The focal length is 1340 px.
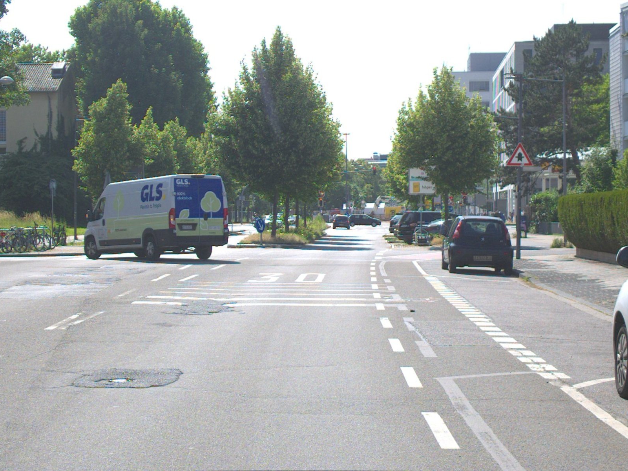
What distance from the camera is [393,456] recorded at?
8439 millimetres

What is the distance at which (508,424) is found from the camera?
32.3ft

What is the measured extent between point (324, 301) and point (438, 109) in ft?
130

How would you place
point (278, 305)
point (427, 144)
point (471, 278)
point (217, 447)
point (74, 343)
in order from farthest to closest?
point (427, 144)
point (471, 278)
point (278, 305)
point (74, 343)
point (217, 447)

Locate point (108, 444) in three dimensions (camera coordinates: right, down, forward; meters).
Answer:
(-1.34, 1.36, 8.78)

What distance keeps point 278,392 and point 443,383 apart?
165cm

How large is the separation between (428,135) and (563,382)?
4869 centimetres

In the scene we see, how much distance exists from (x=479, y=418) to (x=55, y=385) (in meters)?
3.84

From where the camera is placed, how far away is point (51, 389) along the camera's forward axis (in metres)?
11.4

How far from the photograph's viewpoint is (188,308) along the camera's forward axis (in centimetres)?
2049

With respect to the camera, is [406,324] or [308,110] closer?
[406,324]

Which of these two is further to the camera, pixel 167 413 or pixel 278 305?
pixel 278 305

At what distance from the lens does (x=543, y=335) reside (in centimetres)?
1693

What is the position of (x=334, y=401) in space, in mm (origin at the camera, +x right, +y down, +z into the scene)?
(171, 1336, 10880)

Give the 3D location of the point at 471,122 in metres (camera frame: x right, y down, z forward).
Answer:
(7.07, -5.03, 60.49)

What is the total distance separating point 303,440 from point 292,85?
173ft

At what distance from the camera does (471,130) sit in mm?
60301

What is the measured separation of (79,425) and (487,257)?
2494 cm

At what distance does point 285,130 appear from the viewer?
6055 centimetres

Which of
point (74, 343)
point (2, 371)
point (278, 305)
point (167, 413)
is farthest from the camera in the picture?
point (278, 305)

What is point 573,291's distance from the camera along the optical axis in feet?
86.5

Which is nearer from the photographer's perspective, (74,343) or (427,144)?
(74,343)

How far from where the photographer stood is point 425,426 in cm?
965
